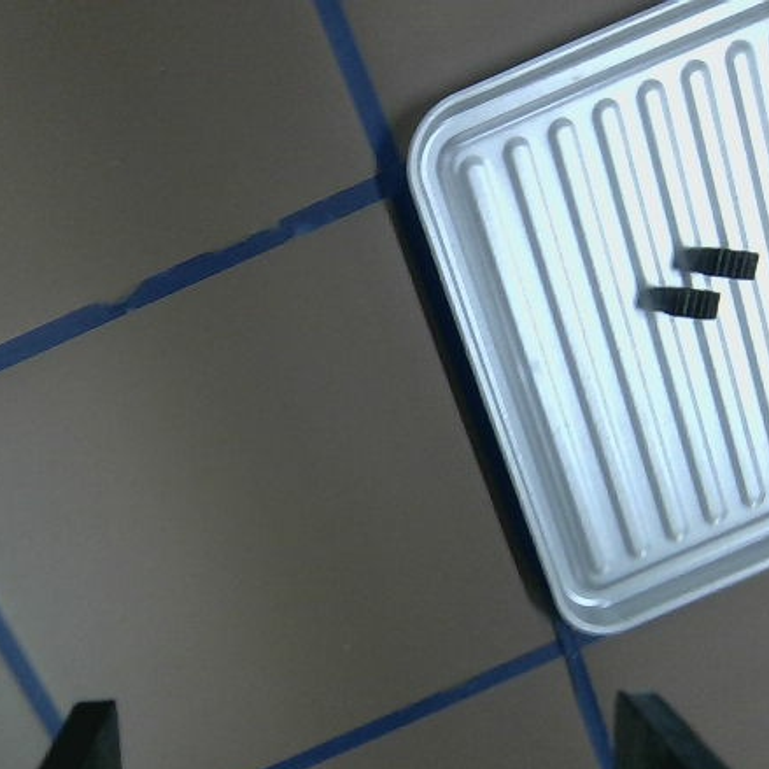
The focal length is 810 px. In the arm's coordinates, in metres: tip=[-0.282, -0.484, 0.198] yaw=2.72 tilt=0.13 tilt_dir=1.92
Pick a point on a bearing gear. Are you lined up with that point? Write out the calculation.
Bearing gear: pixel (692, 303)
Where the gripper would land: (286, 455)
Gap right in the picture ~ 0.182 m
Gap up in the picture ~ 0.064 m
Picture right, in the arm's axes = (cos(yaw), sin(yaw)) = (cos(2.72), sin(2.72)) = (-0.912, 0.409)
Picture up, in the arm's axes = (-sin(yaw), cos(yaw)) = (-0.409, -0.912)
Move = gap right * picture right + gap up * picture up = 0.182 * (-0.912, 0.409) + 0.064 * (-0.409, -0.912) = (-0.192, 0.016) m
Target = tip + move = (-0.282, -0.484) + (-0.192, 0.016) = (-0.474, -0.468) m
Length of the move = sqrt((-0.192)**2 + 0.016**2) = 0.193 m
Lined up (within 0.02 m)? 0.193 >= 0.02, so no
